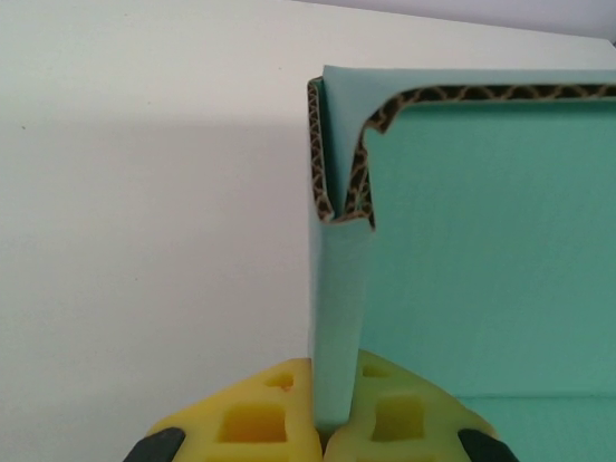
**From the camera, how far is the spot at (144, 458)?**
Roughly 5.9cm

**From the camera, how far is the spot at (220, 377)?**
Roughly 22.1cm

**From the camera, how far is the spot at (581, 17)?**
Roughly 52.9cm

**From the camera, how far is the spot at (204, 40)?**
Roughly 35.6cm

**From the camera, how far is the spot at (60, 182)?**
Roughly 25.3cm

**From the camera, how far is the spot at (436, 224)?**
Roughly 8.5cm

